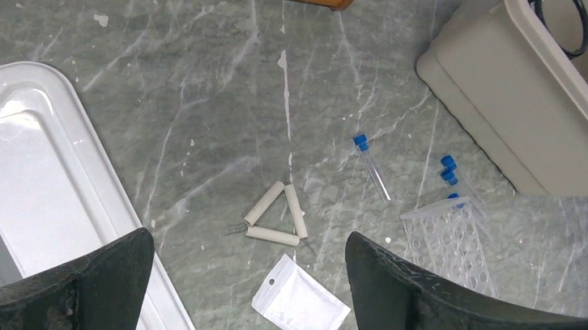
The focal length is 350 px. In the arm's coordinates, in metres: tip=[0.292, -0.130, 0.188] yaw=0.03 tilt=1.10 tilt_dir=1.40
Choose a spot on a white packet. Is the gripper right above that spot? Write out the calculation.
White packet: at (300, 306)
Where the gripper would land: (183, 246)
Gap right in the picture ≈ 0.114 m
Gap up in the picture ≈ -0.055 m
Picture right, in the arm's axes = (cos(yaw), sin(yaw)) = (cos(0.03), sin(0.03)) = (1.000, 0.030)
Picture up, in the arm's axes = (-sin(yaw), cos(yaw)) = (-0.030, 1.000)
Move = gap right * picture right + gap up * picture up = 0.114 * (1.000, 0.030) + (-0.055) * (-0.030, 1.000) = (0.116, -0.052) m
Goal = tip + move = (0.292, -0.130) + (0.116, -0.052) = (0.408, -0.182) m
Distance to move = sqrt(0.116^2 + (-0.052)^2) = 0.127 m
Lined up (within 0.02 m)? 0.127 >= 0.02, so no
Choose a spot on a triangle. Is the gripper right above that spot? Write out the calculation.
Triangle: at (276, 214)
Where the gripper would land: (183, 246)
Gap right in the picture ≈ 0.090 m
Gap up in the picture ≈ 0.034 m
Picture right, in the arm's axes = (cos(yaw), sin(yaw)) = (cos(0.03), sin(0.03)) = (1.000, 0.030)
Picture up, in the arm's axes = (-sin(yaw), cos(yaw)) = (-0.030, 1.000)
Move = gap right * picture right + gap up * picture up = 0.090 * (1.000, 0.030) + 0.034 * (-0.030, 1.000) = (0.089, 0.037) m
Goal = tip + move = (0.292, -0.130) + (0.089, 0.037) = (0.381, -0.093) m
Distance to move = sqrt(0.089^2 + 0.037^2) = 0.096 m
Lined up (within 0.02 m)? 0.096 >= 0.02, so no
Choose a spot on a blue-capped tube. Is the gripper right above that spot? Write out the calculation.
Blue-capped tube: at (372, 166)
Where the gripper would land: (183, 246)
Gap right in the picture ≈ 0.207 m
Gap up in the picture ≈ 0.095 m
Picture right, in the arm's axes = (cos(yaw), sin(yaw)) = (cos(0.03), sin(0.03)) = (1.000, 0.030)
Picture up, in the arm's axes = (-sin(yaw), cos(yaw)) = (-0.030, 1.000)
Move = gap right * picture right + gap up * picture up = 0.207 * (1.000, 0.030) + 0.095 * (-0.030, 1.000) = (0.204, 0.101) m
Goal = tip + move = (0.292, -0.130) + (0.204, 0.101) = (0.496, -0.029) m
Distance to move = sqrt(0.204^2 + 0.101^2) = 0.228 m
Lined up (within 0.02 m)? 0.228 >= 0.02, so no
